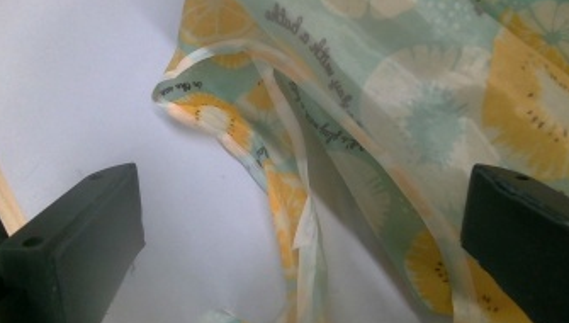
I want to know how far the surface at (12, 135) is from the surface at (259, 266). -> 16 cm
I want to know how far the surface at (425, 157) is from the surface at (253, 218). -> 9 cm
I want to know how far the surface at (546, 50) is from the surface at (114, 311). -> 25 cm
Distance of the surface at (12, 135) from the lens? -> 20 cm
please estimate depth for the surface at (425, 157) -> 12 cm
Find the distance between the surface at (253, 218) and the camera. -> 18 cm
